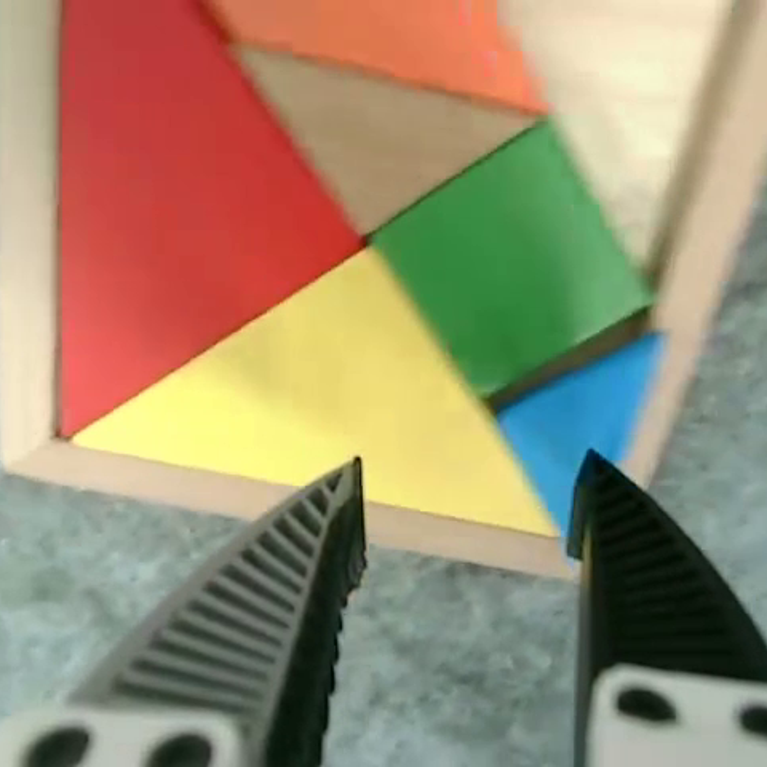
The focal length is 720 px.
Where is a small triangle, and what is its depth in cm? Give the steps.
Pixel: (384, 139)
Endpoints: (351, 220), (387, 79)
Size in the image = sqrt((387 - 351)**2 + (220 - 79)**2) = 146 px
True size ~ 2.0 cm
Depth = focal length * true size / size in the image = 720 * 2.0 / 146 = 9.9 cm
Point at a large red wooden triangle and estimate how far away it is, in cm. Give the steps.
Pixel: (195, 216)
Endpoints: (59, 218), (344, 218)
Size in the image = 344 - 59 = 285 px
True size ~ 4.2 cm
Depth = focal length * true size / size in the image = 720 * 4.2 / 285 = 10.6 cm
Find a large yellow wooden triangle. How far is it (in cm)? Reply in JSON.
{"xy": [337, 376], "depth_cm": 12.2}
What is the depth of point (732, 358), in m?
0.123
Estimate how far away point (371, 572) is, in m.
0.148
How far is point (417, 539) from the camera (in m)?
0.140
